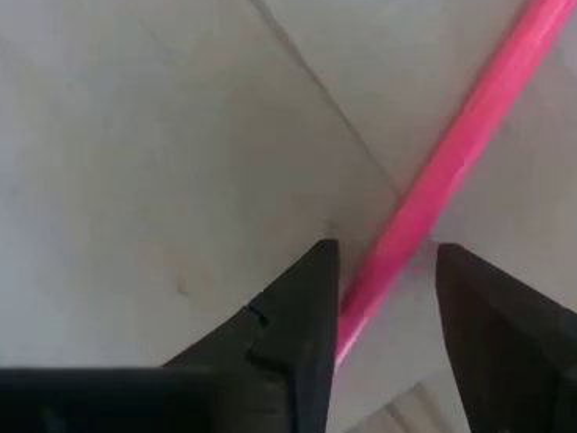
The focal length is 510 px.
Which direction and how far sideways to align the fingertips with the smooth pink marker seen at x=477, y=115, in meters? 0.016 meters right
